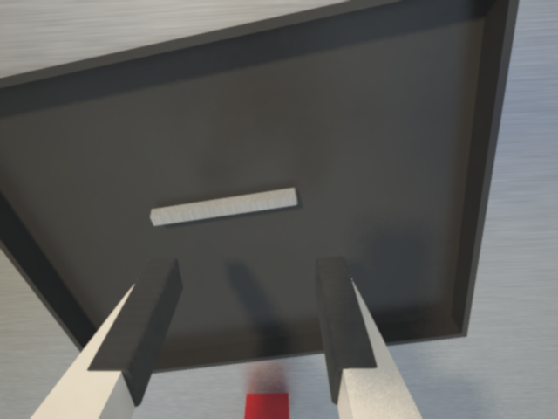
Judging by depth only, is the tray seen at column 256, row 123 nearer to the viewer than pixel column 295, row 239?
Yes.

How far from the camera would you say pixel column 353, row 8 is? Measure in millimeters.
94 mm from the camera.

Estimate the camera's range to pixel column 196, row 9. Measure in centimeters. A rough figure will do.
I'd say 11 cm.

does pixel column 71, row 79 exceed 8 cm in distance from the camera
Yes.

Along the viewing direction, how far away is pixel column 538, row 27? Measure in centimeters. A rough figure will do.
Estimated at 11 cm.

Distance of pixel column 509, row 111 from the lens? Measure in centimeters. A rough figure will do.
12 cm from the camera.

